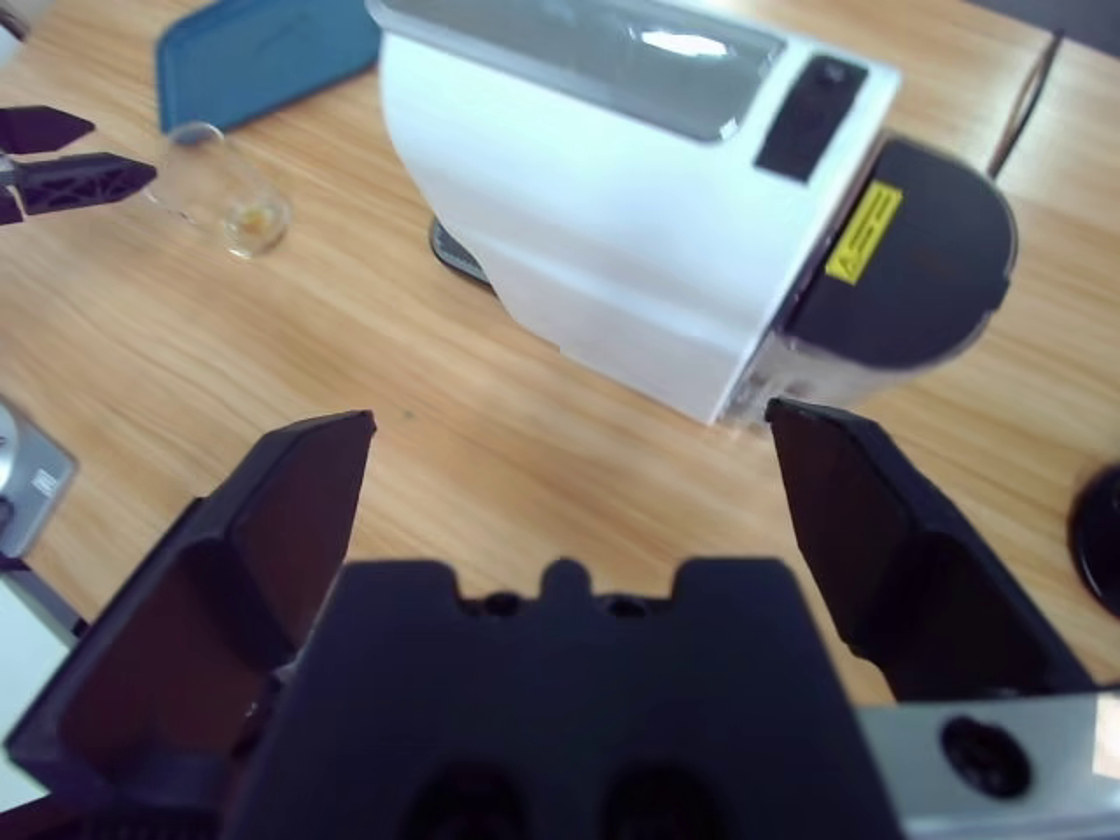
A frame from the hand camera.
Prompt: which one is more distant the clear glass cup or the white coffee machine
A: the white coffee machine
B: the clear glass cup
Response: B

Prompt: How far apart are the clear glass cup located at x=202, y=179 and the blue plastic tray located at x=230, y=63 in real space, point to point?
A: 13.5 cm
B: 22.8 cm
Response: A

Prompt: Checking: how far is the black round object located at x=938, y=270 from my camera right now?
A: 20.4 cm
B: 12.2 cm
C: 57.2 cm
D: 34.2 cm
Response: A

